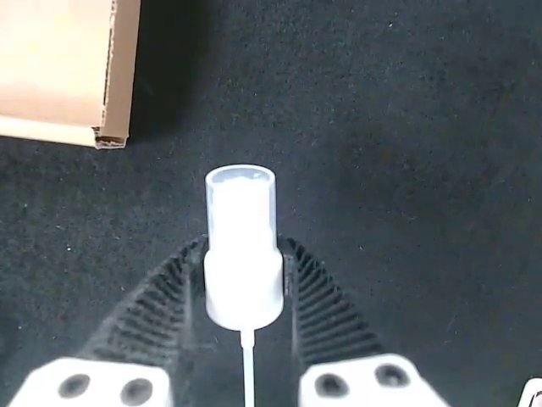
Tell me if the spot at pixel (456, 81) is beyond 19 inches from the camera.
no
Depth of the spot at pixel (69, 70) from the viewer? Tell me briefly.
The depth is 8.2 inches.
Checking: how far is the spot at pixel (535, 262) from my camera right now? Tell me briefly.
Approximately 9.5 inches.
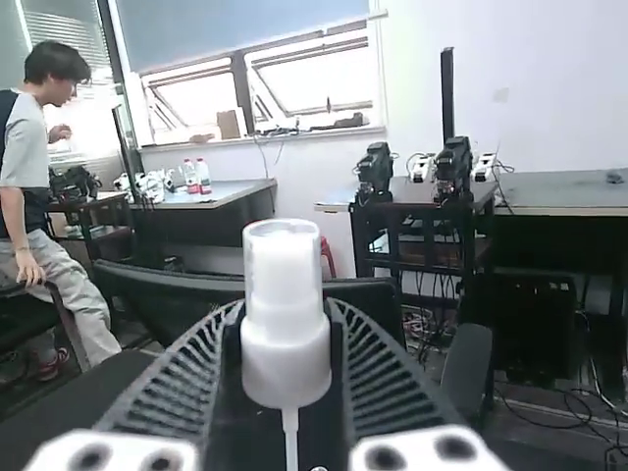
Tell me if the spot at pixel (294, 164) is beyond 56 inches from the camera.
yes
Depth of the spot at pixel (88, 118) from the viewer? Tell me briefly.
The depth is 116.2 inches.
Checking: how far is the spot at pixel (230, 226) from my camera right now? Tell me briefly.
Approximately 105.1 inches.
